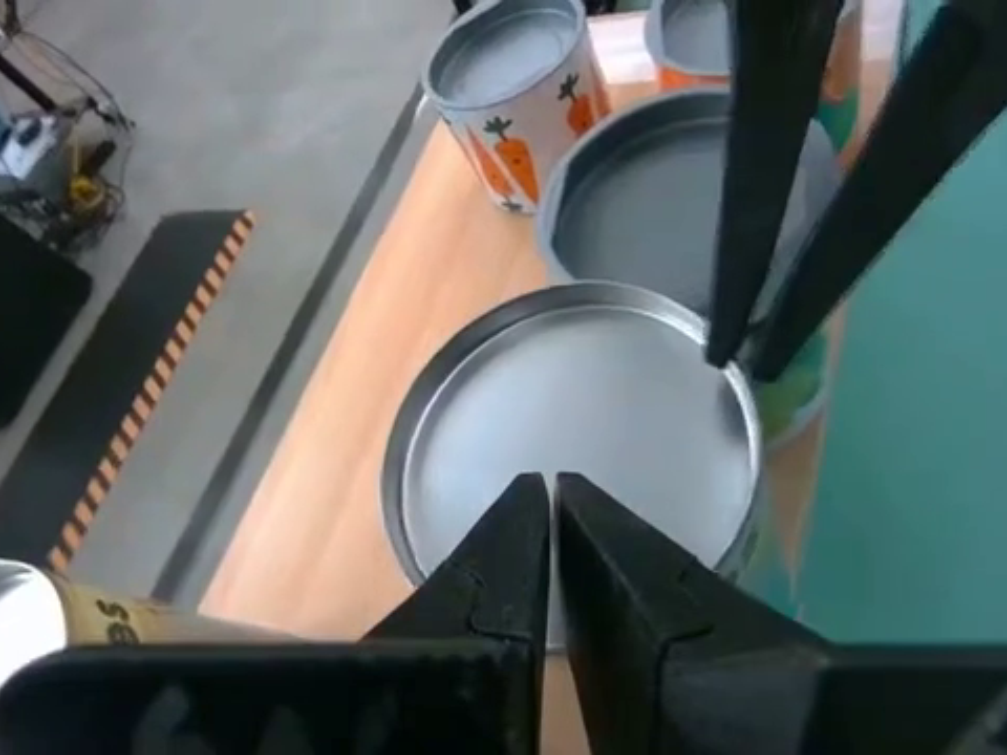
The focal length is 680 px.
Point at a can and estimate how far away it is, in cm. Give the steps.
Pixel: (512, 80)
Edge pixels: (455, 138), (592, 56)
Apparent span = sqrt((592 - 455)**2 + (138 - 56)**2) = 160 px
Actual span ~ 5.7 cm
Distance from the camera = focal length * actual span / apparent span = 680 * 5.7 / 160 = 24.2 cm
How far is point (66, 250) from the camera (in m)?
2.528
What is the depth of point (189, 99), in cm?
271.8
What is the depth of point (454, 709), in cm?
3.6
